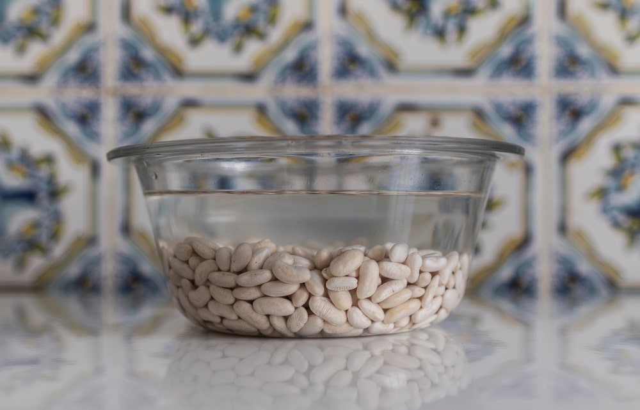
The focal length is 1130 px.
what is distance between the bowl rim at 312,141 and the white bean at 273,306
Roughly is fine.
3 inches
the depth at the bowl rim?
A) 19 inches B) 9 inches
A
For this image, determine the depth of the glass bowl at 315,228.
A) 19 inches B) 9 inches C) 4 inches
A
